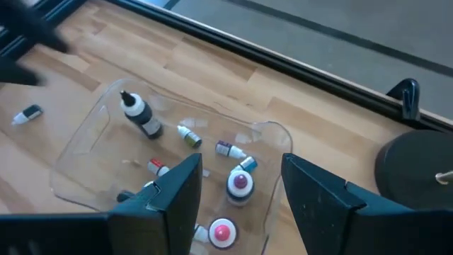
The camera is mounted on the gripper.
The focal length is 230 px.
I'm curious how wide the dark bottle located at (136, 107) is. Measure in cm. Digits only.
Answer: 3.1
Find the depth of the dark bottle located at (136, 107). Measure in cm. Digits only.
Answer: 30.8
